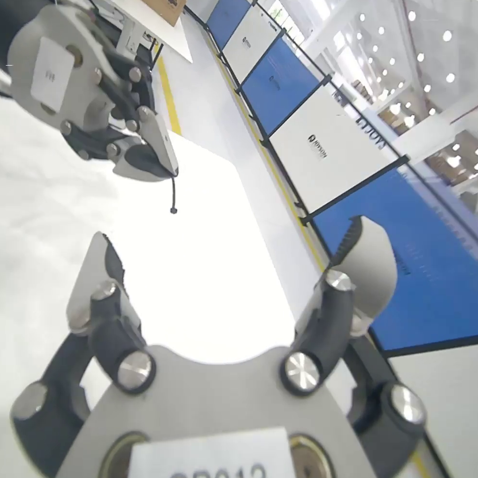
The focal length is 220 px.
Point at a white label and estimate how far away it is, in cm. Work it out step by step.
Pixel: (53, 63)
Opposite edges: (43, 104), (58, 44)
Size in the image = sqrt((58 - 43)^2 + (104 - 44)^2) = 62 px
Physical size: about 5.2 cm
Depth = focal length * physical size / size in the image = 220 * 5.2 / 62 = 18.5 cm
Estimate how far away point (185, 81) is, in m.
2.46
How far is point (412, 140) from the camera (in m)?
4.71
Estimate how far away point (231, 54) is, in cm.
383.3
